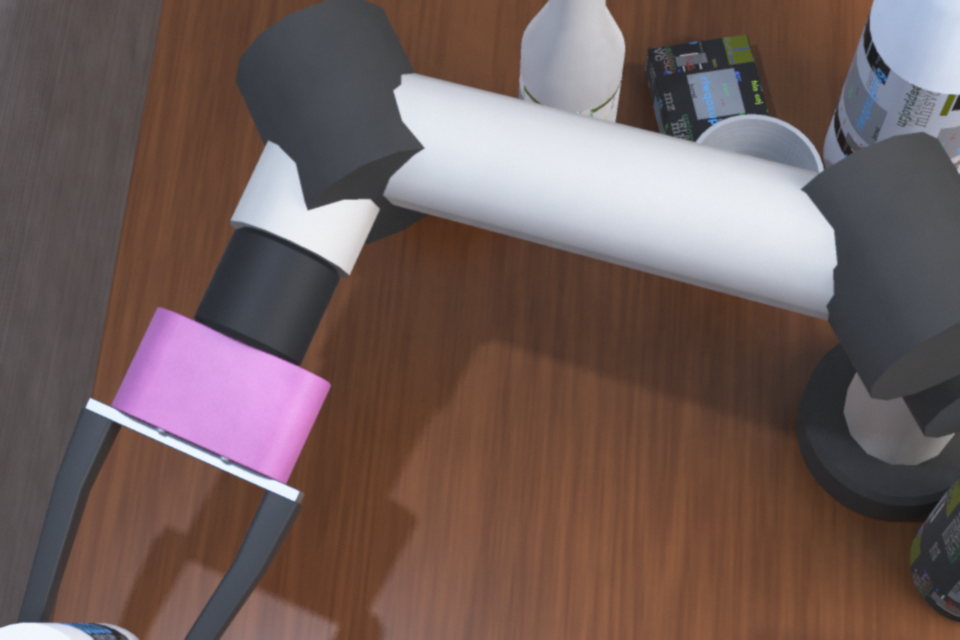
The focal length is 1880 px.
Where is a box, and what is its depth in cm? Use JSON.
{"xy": [703, 85], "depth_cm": 120.7}
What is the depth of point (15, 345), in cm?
156.2
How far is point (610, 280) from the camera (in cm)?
118.1
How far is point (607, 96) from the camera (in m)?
1.097
